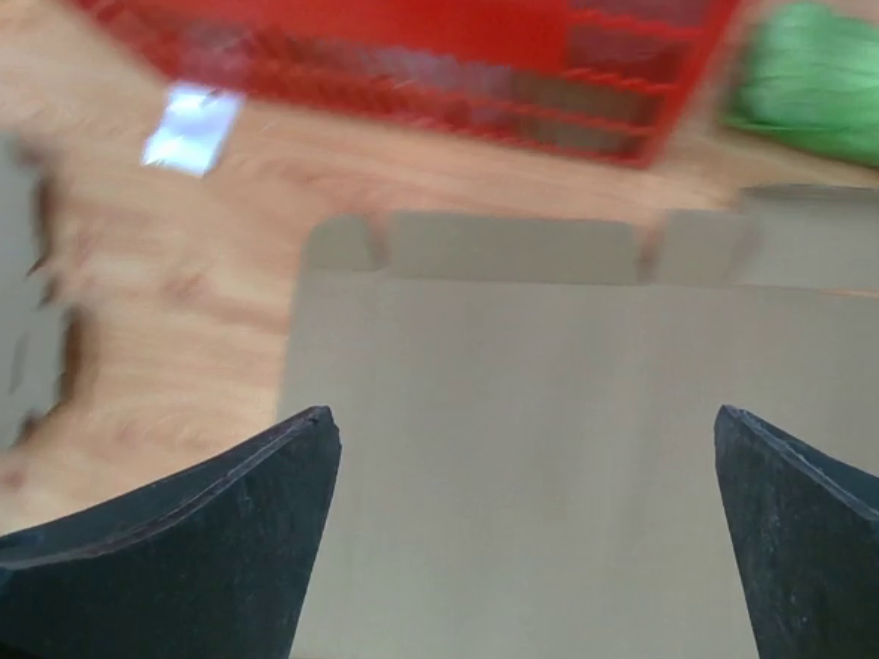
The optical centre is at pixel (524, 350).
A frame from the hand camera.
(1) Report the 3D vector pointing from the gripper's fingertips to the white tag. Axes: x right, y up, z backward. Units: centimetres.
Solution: (-24.7, 17.4, -32.5)
